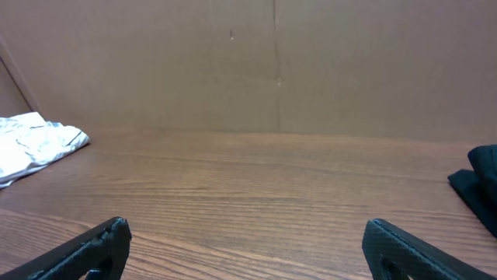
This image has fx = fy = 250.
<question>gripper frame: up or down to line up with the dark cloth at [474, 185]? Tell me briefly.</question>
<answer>It's down.</answer>
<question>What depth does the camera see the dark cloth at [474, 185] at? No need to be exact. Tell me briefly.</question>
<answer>0.36 m from the camera.</answer>
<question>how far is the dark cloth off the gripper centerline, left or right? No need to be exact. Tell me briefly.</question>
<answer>Best guess: 0.33 m to the right.</answer>
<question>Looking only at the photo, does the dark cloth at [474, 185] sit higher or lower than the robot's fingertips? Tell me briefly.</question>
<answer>In the photo, the dark cloth at [474, 185] appears higher than the robot's fingertips.</answer>
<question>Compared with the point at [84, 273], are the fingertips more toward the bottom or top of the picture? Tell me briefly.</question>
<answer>The fingertips are closer to the top edge than the point at [84, 273].</answer>
